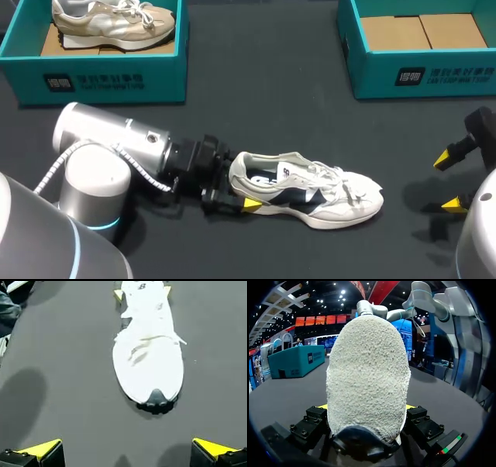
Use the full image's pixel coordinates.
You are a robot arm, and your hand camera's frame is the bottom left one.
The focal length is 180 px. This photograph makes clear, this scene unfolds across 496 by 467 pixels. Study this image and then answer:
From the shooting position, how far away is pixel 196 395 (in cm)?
25.6

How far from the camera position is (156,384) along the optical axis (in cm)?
21.9

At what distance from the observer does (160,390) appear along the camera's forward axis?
21.6 cm

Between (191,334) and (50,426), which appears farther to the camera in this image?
(191,334)

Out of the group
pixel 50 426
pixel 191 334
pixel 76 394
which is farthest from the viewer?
pixel 191 334

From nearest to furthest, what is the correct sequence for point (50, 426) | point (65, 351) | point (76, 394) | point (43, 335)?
point (50, 426)
point (76, 394)
point (65, 351)
point (43, 335)

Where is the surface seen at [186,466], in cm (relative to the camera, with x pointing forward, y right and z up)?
(20.2, 8.3, -12.1)

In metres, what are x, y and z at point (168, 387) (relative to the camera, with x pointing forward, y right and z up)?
(0.218, 0.056, -0.017)

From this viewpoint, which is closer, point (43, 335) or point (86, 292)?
point (43, 335)

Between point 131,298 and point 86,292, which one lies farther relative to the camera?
point 86,292

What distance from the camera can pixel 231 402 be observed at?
9.37 inches

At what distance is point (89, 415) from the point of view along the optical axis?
0.265 metres

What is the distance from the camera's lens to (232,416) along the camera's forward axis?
0.227m

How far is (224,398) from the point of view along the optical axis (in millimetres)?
244

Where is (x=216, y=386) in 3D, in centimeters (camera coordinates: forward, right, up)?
(25.7, 14.9, -1.9)

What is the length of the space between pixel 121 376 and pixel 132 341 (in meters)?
0.051

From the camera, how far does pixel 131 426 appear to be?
0.806 ft

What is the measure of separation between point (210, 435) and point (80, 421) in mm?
194

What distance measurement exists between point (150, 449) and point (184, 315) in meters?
0.280

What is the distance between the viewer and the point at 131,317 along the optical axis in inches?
10.34

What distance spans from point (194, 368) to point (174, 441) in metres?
0.127

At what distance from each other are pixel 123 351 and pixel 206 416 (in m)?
0.152

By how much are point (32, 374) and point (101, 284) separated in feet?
1.091
